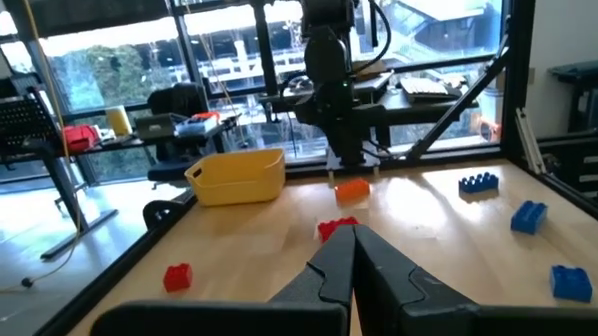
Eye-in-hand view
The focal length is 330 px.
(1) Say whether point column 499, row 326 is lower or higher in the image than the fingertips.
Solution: Lower.
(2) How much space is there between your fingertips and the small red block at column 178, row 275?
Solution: 42.0 centimetres.
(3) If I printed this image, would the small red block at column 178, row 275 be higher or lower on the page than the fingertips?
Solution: Lower.
